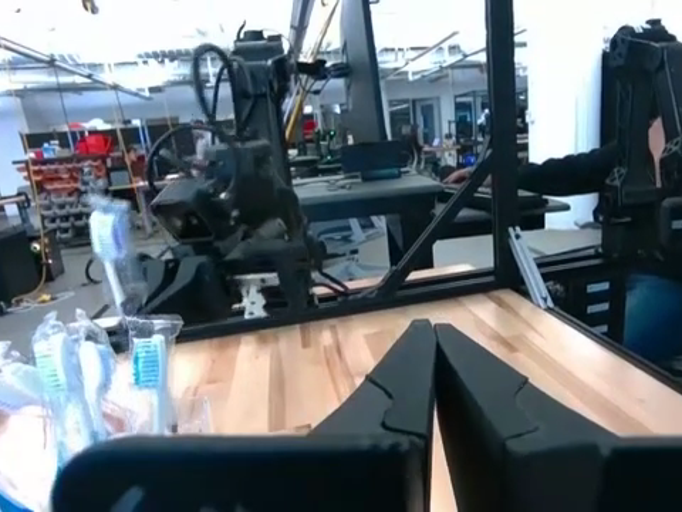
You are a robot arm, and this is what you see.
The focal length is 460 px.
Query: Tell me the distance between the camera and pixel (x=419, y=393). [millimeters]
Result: From the viewpoint of this photo, pixel (x=419, y=393) is 70 mm away.
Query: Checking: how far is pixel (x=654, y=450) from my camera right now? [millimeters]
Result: The camera is separated from pixel (x=654, y=450) by 33 mm.
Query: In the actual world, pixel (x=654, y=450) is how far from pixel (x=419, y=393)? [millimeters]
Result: As the crow flies, pixel (x=654, y=450) to pixel (x=419, y=393) is 40 mm.
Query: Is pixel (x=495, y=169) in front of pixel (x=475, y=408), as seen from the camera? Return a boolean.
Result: False
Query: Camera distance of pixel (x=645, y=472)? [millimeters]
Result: The photo places pixel (x=645, y=472) at a depth of 33 mm.
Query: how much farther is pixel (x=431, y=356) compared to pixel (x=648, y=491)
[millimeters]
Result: Seen from the camera, pixel (x=431, y=356) lies further off than pixel (x=648, y=491) by about 51 mm.
